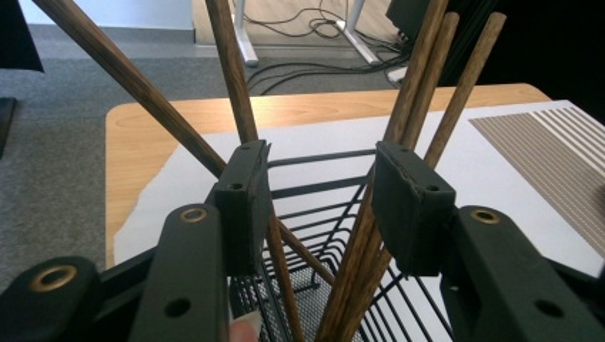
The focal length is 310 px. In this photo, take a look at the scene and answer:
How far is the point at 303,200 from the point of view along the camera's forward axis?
30.5 centimetres

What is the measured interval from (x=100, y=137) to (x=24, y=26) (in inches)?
14.64

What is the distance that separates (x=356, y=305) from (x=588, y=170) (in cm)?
50.6

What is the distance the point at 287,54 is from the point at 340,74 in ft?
1.045

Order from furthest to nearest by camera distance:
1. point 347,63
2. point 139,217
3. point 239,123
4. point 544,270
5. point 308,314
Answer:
point 347,63
point 139,217
point 308,314
point 239,123
point 544,270

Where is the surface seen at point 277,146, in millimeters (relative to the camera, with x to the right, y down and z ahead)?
(-26, -27, 345)

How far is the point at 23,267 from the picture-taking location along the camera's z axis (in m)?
0.781

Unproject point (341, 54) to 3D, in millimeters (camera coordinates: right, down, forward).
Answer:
(249, -700, 1871)

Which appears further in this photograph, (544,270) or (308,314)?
(308,314)

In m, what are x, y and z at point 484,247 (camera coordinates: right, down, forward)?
(0.037, 0.016, 0.063)

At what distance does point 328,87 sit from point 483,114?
1.179 metres

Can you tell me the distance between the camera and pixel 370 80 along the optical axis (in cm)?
174.5

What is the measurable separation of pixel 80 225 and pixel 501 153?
103.5 centimetres

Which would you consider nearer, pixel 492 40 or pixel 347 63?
pixel 492 40

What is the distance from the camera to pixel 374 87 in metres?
1.706

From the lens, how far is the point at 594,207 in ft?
1.306

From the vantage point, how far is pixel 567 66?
1.244 m

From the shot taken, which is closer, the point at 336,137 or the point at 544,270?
the point at 544,270

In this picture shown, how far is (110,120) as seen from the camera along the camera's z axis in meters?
0.342

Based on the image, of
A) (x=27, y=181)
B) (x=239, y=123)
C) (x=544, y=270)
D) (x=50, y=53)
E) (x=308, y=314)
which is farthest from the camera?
(x=50, y=53)

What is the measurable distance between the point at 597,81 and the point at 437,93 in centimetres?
109.0

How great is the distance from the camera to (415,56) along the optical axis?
145 mm

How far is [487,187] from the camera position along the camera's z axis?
378 mm
